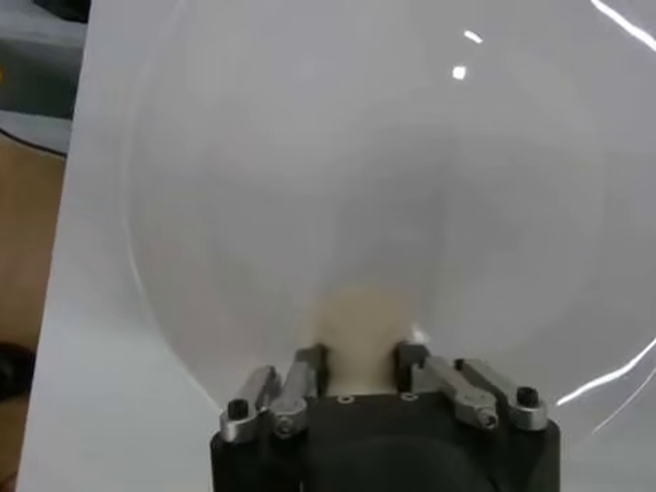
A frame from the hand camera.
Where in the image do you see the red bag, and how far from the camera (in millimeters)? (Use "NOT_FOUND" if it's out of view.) NOT_FOUND
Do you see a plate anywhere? Yes
